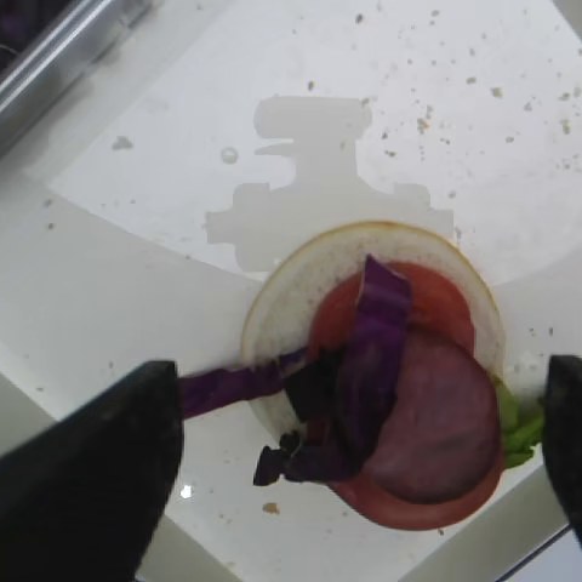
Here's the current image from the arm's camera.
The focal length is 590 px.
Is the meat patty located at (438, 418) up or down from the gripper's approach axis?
Move the gripper down.

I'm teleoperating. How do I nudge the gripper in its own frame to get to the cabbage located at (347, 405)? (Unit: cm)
Move the gripper 0.4 cm to the left, 3.6 cm down and 5.0 cm forward.

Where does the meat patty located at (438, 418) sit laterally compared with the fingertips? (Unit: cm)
2.5 cm to the right, more or less.

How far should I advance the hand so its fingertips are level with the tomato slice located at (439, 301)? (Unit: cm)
Close to 7.8 cm.

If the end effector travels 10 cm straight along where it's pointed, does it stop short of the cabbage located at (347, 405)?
No.

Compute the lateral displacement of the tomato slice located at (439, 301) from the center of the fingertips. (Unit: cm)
My estimate is 2.6 cm to the right.

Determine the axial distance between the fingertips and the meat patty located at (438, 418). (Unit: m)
The meat patty located at (438, 418): 0.058 m.

